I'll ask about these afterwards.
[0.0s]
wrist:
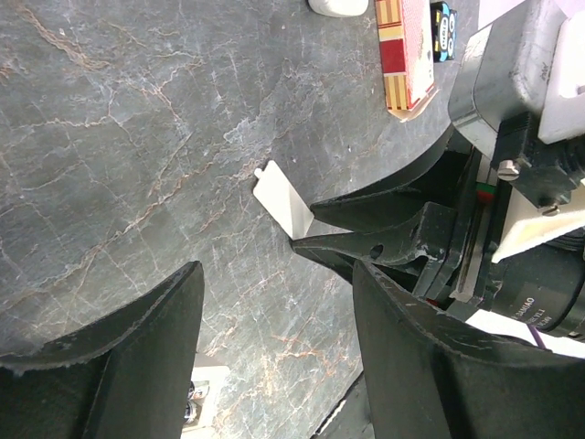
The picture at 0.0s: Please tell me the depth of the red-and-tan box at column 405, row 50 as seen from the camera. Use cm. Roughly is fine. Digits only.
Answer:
31
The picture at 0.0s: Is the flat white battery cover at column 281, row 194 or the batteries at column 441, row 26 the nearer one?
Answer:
flat white battery cover
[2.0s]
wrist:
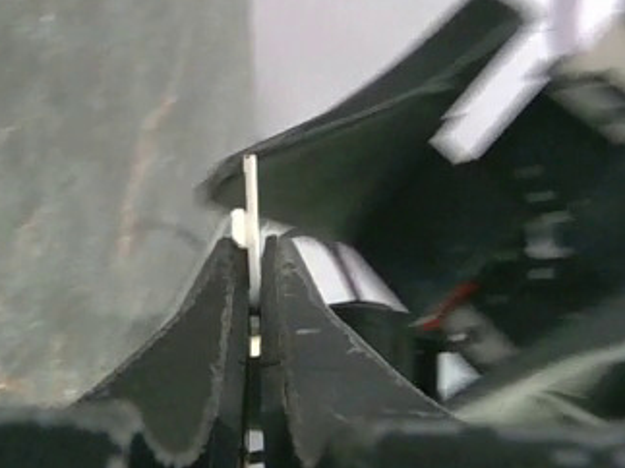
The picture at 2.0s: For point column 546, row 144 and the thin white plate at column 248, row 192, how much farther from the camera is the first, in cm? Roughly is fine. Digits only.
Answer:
5
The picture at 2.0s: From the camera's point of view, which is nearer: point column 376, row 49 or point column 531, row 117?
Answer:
point column 531, row 117
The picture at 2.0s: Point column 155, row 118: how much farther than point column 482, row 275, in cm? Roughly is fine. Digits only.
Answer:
18
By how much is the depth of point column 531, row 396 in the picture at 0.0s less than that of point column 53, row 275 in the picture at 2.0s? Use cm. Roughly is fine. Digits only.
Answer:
28
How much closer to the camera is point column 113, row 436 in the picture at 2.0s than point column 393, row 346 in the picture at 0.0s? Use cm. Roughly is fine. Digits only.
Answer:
6
